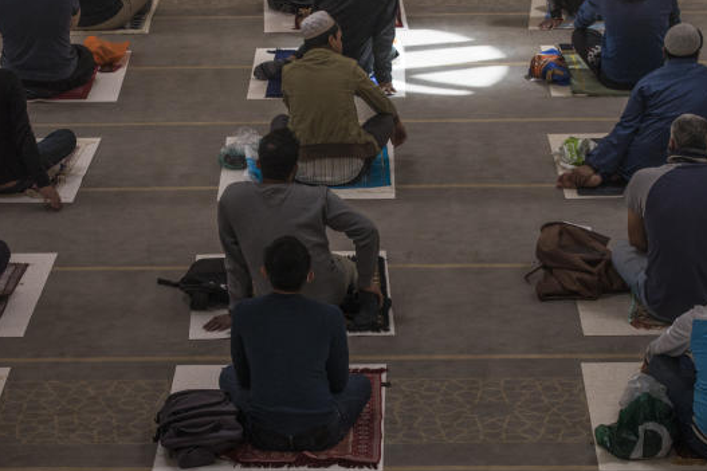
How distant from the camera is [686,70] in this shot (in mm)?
9165

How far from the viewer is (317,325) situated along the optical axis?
6.69 meters

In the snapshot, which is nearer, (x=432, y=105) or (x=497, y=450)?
(x=497, y=450)

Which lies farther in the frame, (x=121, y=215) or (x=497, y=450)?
(x=121, y=215)

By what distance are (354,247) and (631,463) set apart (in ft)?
6.52

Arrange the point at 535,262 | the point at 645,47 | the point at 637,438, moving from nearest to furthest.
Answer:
the point at 637,438, the point at 535,262, the point at 645,47

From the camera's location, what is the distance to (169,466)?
6.97m

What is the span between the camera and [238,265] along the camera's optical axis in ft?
25.5

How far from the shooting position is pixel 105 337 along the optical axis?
26.6ft

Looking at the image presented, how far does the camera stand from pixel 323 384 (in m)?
6.84

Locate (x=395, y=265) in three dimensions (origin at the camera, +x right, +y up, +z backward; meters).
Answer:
(0.21, -0.15, -8.80)

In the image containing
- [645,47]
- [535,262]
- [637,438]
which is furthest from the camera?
[645,47]

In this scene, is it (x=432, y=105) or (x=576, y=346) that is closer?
(x=576, y=346)

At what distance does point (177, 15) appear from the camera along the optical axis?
12.6 metres

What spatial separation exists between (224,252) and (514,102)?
10.9 ft

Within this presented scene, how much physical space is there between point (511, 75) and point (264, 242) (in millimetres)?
4173

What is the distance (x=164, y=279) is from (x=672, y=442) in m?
2.79

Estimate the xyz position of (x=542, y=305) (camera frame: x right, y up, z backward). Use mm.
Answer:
(899, -333, -8365)

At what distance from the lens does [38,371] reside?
7780 mm

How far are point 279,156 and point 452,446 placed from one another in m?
1.47

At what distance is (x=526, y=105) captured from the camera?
10.9 metres

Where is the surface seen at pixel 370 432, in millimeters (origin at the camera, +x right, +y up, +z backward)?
(72, -813, -7184)

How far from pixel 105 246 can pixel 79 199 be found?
681 mm
